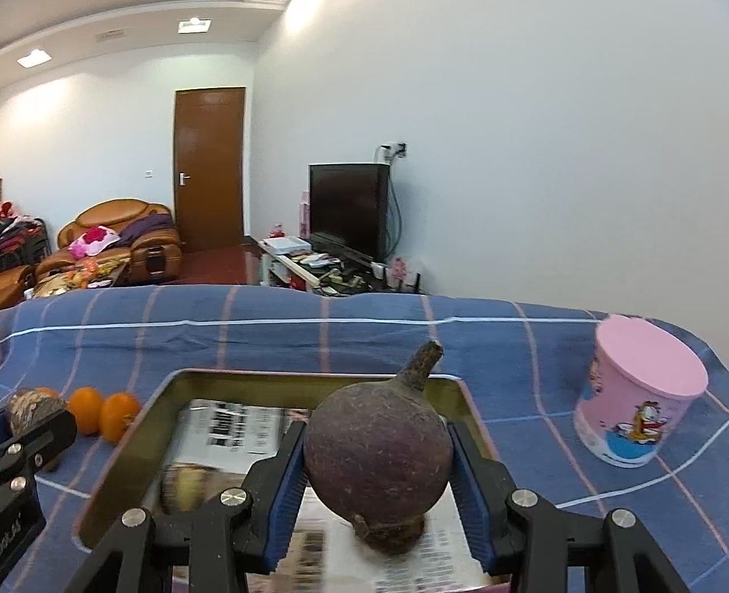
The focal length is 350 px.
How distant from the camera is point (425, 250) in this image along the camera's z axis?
1.491 meters

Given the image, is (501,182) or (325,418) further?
(501,182)

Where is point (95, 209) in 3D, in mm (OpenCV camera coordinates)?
(-2892, -1048, 2867)

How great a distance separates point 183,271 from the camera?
3.210 meters

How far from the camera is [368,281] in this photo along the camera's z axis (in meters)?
1.495

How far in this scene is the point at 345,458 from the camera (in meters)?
0.087

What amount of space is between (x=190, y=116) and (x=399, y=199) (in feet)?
10.947

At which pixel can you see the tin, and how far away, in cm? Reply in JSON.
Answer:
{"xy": [462, 403], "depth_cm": 20.7}

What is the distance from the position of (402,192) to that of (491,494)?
1.601 m

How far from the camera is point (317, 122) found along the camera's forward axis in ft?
7.344

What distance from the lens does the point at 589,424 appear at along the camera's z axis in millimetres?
209

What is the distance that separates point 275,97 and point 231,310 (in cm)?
339.2

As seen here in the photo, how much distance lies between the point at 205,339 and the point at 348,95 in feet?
6.606

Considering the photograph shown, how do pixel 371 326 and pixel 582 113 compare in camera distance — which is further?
pixel 582 113

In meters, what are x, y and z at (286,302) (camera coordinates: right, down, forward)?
(-0.068, 0.004, 0.301)

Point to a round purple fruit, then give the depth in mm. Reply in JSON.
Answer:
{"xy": [377, 449], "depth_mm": 87}

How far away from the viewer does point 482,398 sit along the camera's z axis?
0.263 m

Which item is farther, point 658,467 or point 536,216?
point 536,216

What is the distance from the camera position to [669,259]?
2.098ft
